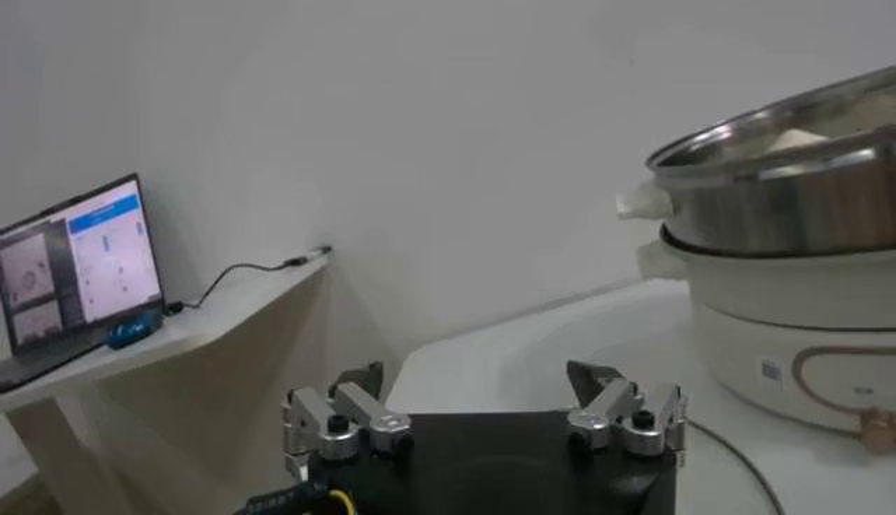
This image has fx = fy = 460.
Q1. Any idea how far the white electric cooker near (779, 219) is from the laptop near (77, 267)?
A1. 102.6 centimeters

